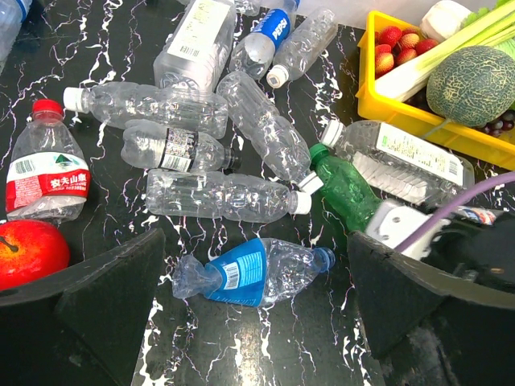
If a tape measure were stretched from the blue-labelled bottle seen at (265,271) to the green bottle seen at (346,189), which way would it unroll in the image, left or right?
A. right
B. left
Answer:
A
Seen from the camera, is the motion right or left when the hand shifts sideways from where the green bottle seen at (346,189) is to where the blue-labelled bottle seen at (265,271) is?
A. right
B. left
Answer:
B
